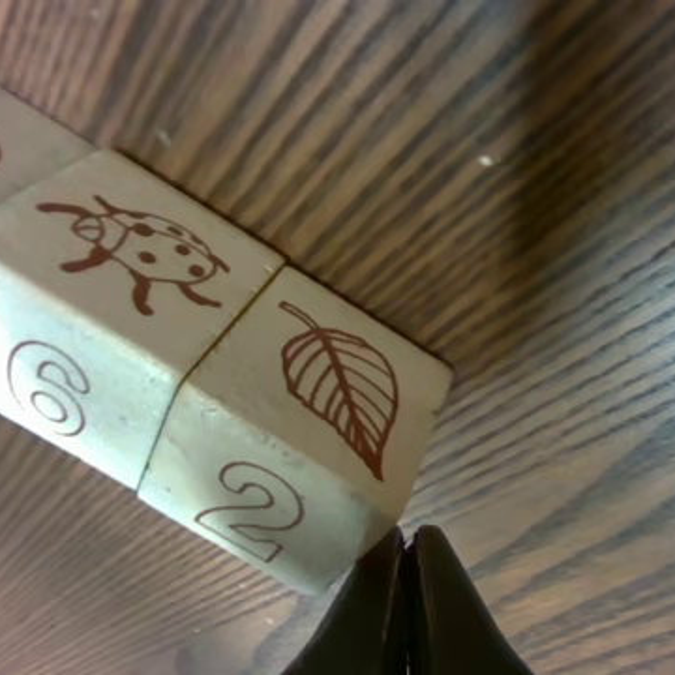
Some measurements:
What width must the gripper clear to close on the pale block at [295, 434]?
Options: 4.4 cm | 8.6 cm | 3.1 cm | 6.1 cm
3.1 cm
